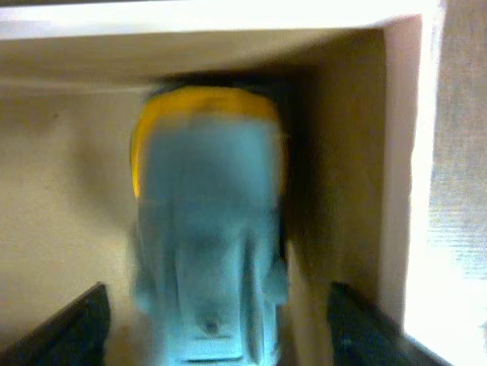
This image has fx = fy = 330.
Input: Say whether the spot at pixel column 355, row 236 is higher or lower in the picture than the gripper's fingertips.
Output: higher
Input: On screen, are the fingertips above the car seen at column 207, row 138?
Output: no
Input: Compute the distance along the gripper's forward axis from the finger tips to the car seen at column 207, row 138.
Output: approx. 2.9 cm
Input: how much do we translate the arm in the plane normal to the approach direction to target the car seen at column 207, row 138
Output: 0.1 cm to the left; 4.0 cm up
